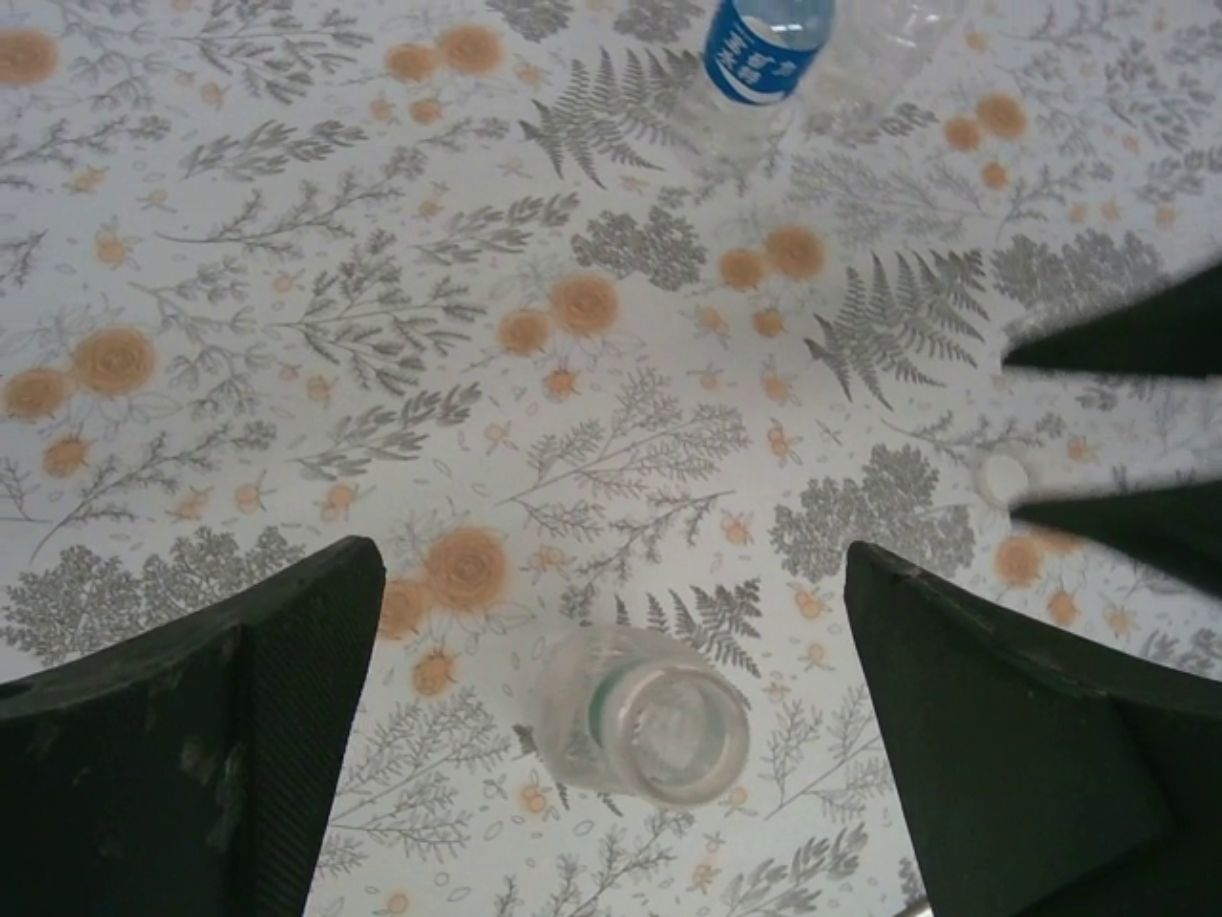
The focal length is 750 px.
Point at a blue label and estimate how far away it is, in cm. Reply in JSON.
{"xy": [757, 71], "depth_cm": 40.2}
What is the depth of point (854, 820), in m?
0.402
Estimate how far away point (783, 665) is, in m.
0.417
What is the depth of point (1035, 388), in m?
0.493
